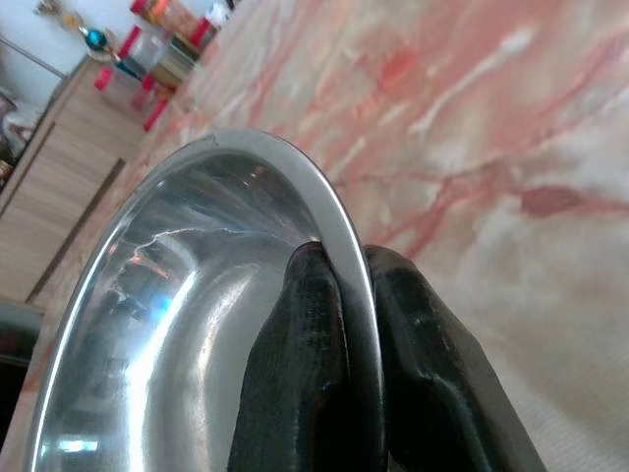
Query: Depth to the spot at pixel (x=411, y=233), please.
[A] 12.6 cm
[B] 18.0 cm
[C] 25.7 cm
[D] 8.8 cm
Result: B
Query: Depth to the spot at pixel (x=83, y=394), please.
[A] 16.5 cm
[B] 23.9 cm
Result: A
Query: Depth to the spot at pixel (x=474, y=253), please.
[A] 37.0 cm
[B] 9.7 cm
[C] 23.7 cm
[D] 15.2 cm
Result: D
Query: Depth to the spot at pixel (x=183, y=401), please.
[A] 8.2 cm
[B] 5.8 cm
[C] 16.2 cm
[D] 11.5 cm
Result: C
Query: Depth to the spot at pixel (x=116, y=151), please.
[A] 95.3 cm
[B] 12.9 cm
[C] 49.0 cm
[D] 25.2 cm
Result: A
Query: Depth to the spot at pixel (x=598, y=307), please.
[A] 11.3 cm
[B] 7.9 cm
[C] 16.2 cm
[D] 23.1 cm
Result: A
